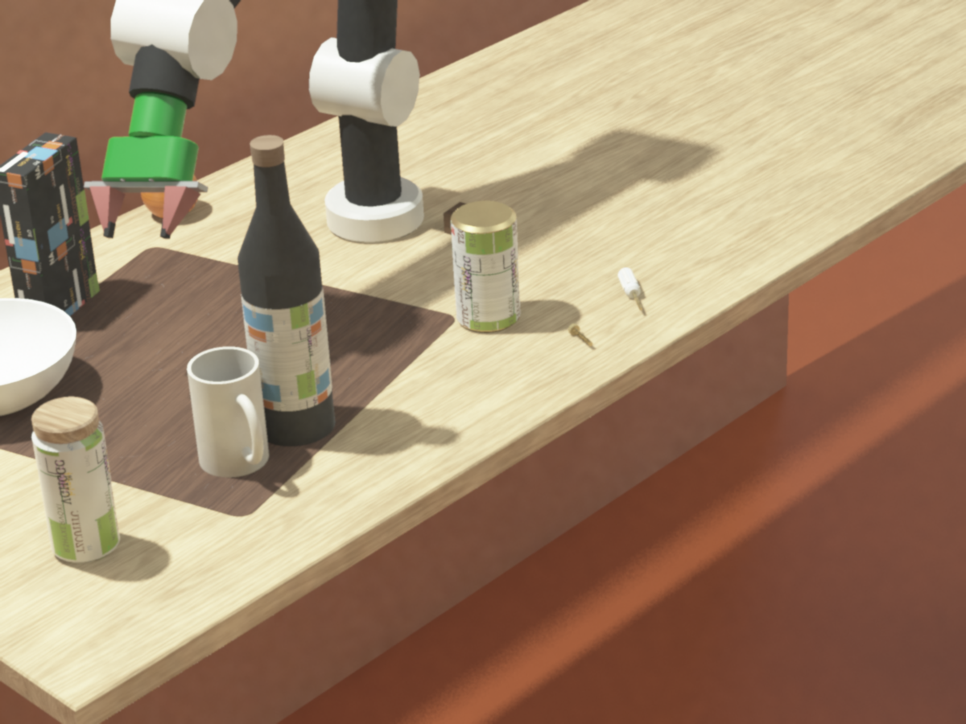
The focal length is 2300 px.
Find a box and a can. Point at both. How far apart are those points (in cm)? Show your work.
Box: pixel (47, 224), depth ≈ 234.7 cm
Can: pixel (485, 266), depth ≈ 230.5 cm
Difference in the image plane ≈ 45.0 cm
Depth difference = 234.7 - 230.5 = 4.2 cm
Distance = √(difference in the image plane² + depth difference²) = √(45.0² + 4.2²) = 45.2 cm
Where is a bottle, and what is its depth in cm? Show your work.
Pixel: (285, 307)
Opposite edges: (242, 295), (322, 286)
Size in pixels = √((322 - 242)² + (295 - 286)²) = 81 px
True size ≈ 7.4 cm
Depth = focal length × true size / size in pixels = 2300 × 7.4 / 81 = 210.1 cm
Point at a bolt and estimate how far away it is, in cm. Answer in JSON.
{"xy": [576, 331], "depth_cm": 232.8}
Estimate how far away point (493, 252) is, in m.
2.298
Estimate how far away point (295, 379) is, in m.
2.143
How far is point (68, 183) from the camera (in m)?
2.368
